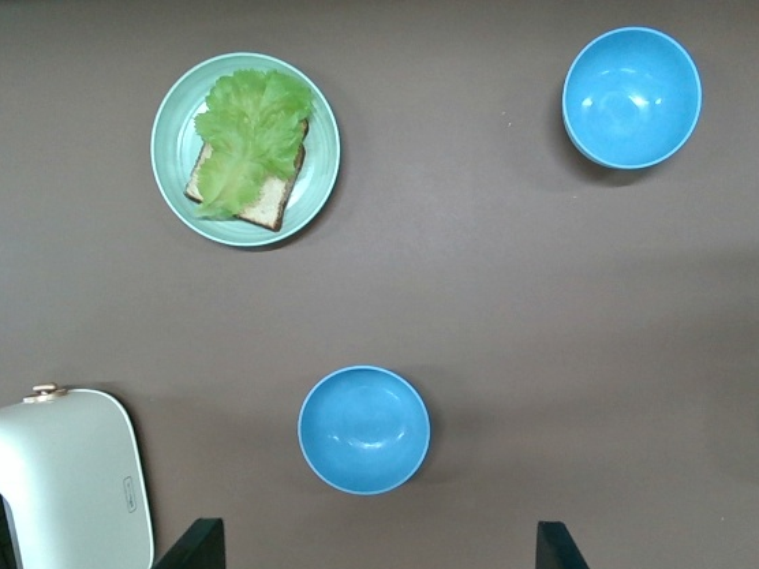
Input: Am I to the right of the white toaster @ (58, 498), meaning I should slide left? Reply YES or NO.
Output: YES
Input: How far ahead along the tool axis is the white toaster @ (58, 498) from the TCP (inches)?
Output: Estimated 11.2 in.
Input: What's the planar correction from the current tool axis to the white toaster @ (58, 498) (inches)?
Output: Move 11.9 in to the left and 4.2 in down.
